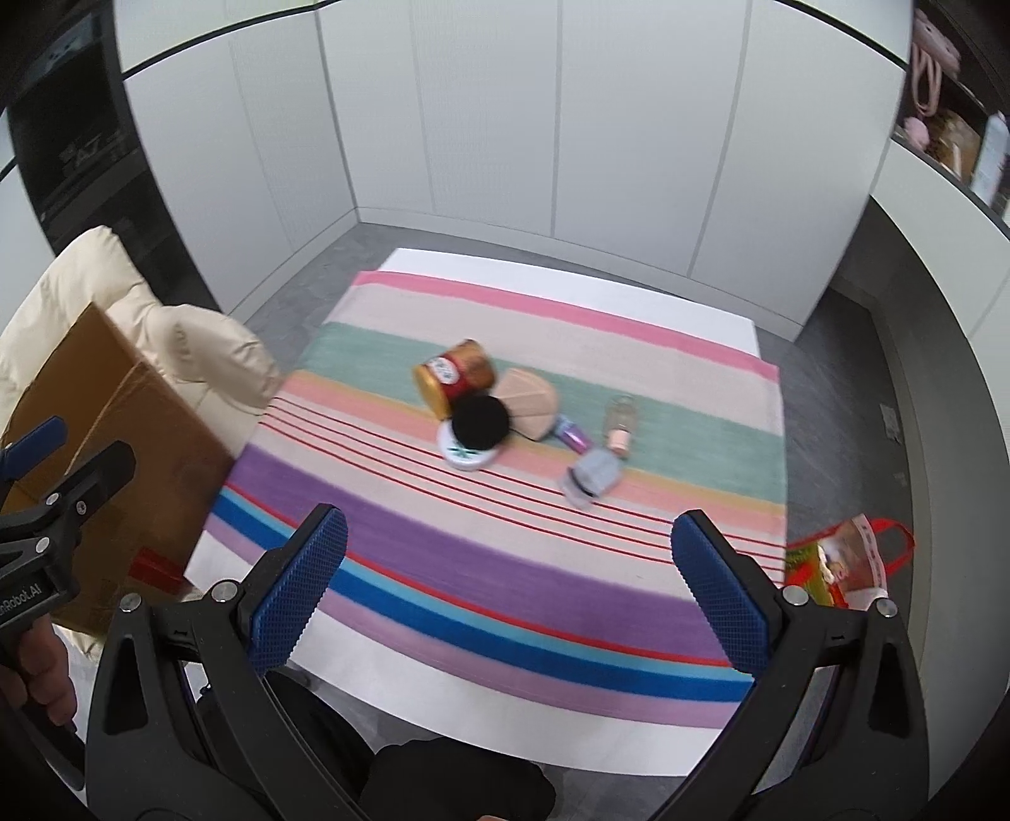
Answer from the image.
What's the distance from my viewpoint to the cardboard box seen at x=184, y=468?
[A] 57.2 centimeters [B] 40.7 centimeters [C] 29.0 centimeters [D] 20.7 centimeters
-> C
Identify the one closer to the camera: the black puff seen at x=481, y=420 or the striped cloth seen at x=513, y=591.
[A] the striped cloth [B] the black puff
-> A
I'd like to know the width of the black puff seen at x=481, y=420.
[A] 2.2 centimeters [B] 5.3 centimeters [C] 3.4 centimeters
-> B
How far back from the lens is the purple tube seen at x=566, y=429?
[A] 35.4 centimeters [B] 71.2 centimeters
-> A
